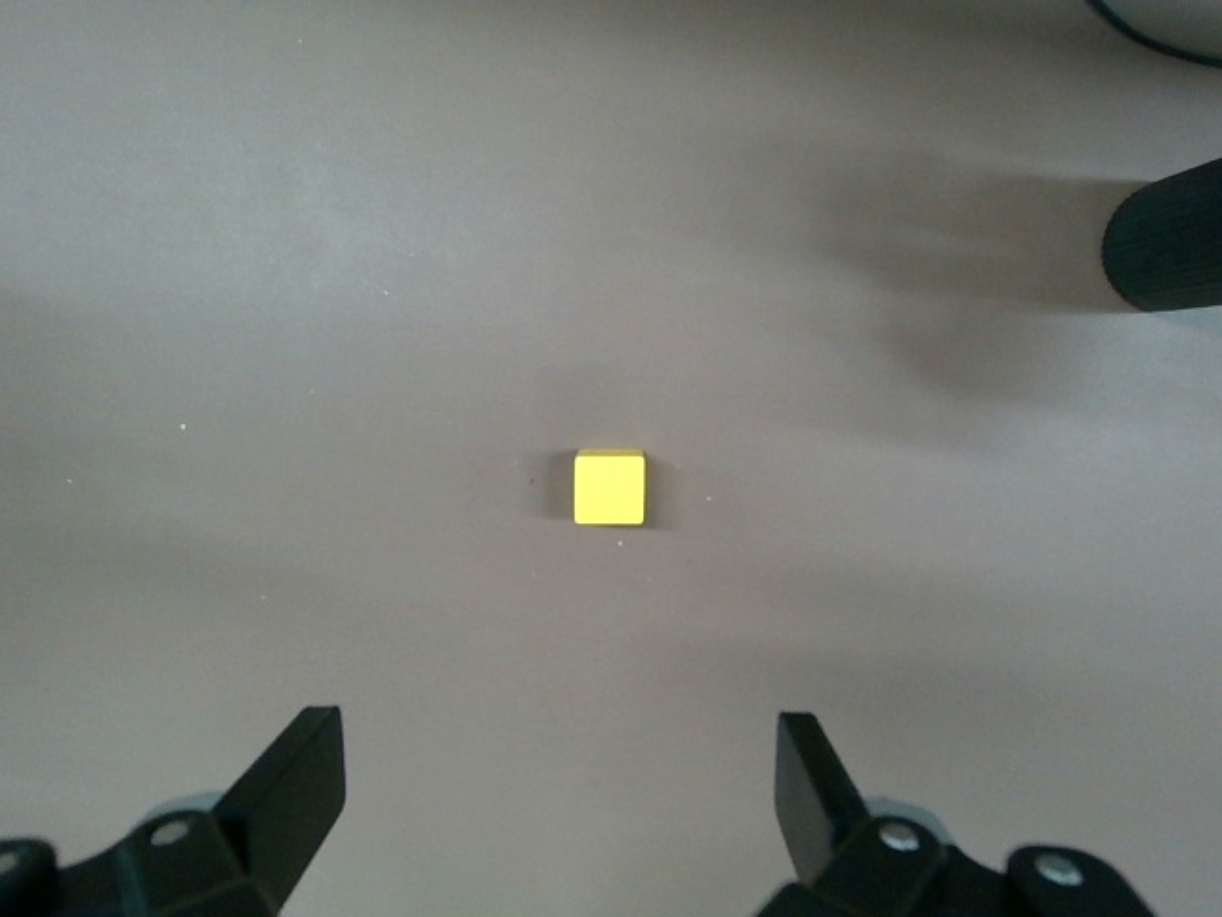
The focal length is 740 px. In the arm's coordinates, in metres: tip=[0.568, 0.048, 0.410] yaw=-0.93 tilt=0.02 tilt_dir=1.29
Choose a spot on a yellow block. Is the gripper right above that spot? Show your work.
Yellow block: at (608, 476)
Spot straight below the gripper: (603, 494)
Offset right in the image ~ 0.004 m
Offset up in the image ~ 0.013 m
Image right, in the arm's axes = (cos(yaw), sin(yaw)) = (cos(-0.93), sin(-0.93)) = (0.598, -0.802)
Image up, in the arm's axes = (-sin(yaw), cos(yaw)) = (0.802, 0.598)
Move = offset right * image right + offset up * image up = 0.004 * (0.598, -0.802) + 0.013 * (0.802, 0.598) = (0.013, 0.005) m
Goal = tip + move = (0.568, 0.048) + (0.013, 0.005) = (0.581, 0.053) m
Distance to move = sqrt(0.013**2 + 0.005**2) = 0.014 m
Lined up (within 0.02 m)? 0.014 < 0.02, so yes
